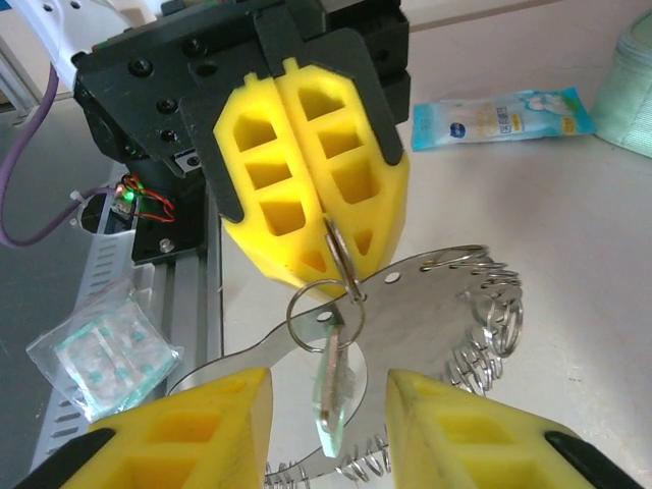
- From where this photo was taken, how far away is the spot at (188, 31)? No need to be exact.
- 0.11 m
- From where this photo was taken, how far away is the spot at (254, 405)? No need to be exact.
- 0.07 m
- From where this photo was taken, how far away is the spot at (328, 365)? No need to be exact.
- 0.10 m
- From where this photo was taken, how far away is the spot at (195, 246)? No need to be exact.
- 0.37 m
